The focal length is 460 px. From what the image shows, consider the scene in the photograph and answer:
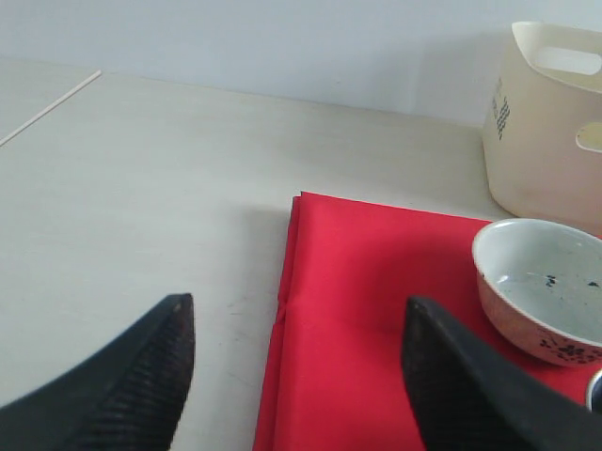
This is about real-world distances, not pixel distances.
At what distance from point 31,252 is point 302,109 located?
0.390m

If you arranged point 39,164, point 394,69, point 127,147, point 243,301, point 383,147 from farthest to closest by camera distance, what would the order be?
point 394,69
point 383,147
point 127,147
point 39,164
point 243,301

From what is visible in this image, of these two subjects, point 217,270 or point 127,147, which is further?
point 127,147

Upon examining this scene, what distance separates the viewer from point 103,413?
0.068m

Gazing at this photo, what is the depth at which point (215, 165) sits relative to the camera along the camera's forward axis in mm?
506

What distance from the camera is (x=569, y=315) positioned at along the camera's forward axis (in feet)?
1.153

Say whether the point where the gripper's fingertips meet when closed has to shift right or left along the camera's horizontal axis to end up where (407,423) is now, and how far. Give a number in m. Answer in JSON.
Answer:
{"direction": "right", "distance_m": 0.063}

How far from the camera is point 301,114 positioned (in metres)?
0.633

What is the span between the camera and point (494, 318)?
30.9 cm

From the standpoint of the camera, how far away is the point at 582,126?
393mm

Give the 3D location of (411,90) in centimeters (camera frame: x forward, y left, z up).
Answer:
(64.3, -15.6, 15.8)

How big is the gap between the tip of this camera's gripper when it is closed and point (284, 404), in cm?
17.1

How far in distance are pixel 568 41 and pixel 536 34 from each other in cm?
4.0

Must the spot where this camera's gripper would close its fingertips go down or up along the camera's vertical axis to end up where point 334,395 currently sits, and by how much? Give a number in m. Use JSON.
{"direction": "down", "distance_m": 0.084}

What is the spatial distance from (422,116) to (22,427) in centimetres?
65.3

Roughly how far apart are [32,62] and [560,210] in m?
0.721

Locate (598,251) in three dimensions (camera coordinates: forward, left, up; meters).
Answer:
(0.345, -0.221, -0.035)

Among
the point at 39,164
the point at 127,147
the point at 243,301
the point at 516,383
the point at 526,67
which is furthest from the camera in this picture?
the point at 127,147

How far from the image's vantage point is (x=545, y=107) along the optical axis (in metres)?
0.404

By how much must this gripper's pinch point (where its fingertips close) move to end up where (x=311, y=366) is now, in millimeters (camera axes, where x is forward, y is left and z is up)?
(175, -6, -71)

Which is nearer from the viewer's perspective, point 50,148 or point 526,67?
point 526,67

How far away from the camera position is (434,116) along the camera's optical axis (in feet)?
2.165

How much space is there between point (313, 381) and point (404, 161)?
33.1 centimetres

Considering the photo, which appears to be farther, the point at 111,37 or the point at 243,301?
the point at 111,37

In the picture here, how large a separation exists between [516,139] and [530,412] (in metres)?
0.423

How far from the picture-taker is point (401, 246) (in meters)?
0.391

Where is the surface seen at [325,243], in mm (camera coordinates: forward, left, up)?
(383, -22, -33)
